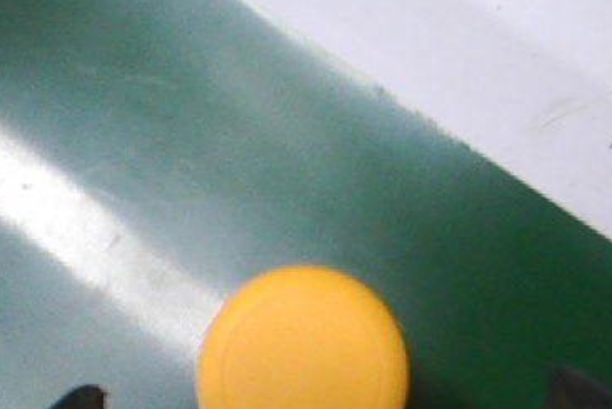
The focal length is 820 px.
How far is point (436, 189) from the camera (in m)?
0.229
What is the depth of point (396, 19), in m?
0.313
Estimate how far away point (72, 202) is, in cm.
22.6
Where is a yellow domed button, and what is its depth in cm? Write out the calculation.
Pixel: (300, 386)
Opposite edges: (197, 377), (407, 377)
Span in pixels = 407 − 197 = 210 px
True span ≈ 3.8 cm
Distance = focal length × true span ÷ span in pixels = 820 × 3.8 ÷ 210 = 14.8 cm
